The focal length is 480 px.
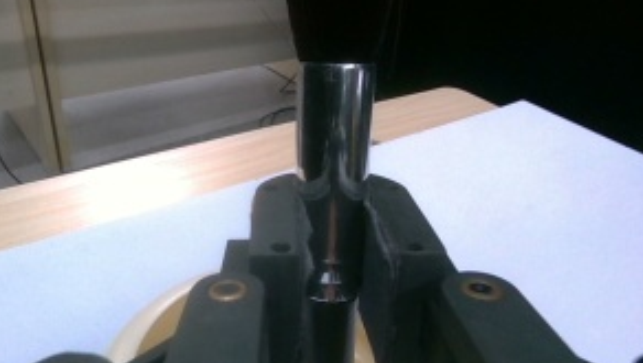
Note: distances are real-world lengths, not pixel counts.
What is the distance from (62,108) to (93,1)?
1.124 ft

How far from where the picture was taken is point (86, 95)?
53.33 inches

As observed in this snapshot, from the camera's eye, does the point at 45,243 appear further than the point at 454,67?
No

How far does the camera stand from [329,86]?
85 mm

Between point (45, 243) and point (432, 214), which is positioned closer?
point (45, 243)

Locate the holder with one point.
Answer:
(146,322)

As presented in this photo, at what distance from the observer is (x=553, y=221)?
0.400 m

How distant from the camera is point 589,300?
12.81 inches

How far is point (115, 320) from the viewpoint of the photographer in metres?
0.245

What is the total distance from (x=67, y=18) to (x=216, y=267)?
121.5cm

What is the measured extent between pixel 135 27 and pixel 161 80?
0.638 feet

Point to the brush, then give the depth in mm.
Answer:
(338,128), 87 mm

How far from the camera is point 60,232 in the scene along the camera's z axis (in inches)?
12.43

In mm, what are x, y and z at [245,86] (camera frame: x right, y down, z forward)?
(-323, -398, 1995)

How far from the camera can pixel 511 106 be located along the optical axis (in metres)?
0.600

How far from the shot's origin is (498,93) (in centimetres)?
127.7

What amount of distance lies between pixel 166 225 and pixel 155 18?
1.259 meters

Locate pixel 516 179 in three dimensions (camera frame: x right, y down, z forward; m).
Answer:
(0.176, -0.002, 0.449)
